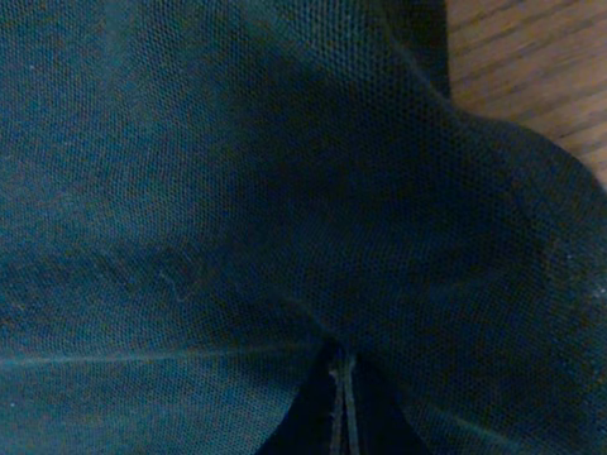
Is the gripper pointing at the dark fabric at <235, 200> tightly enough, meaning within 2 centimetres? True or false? false
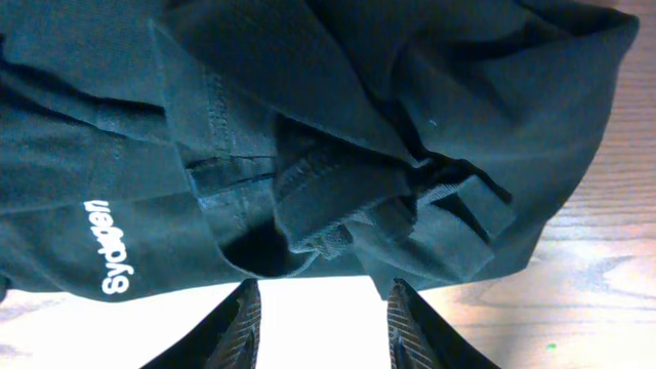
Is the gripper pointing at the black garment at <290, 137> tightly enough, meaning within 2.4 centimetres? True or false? false
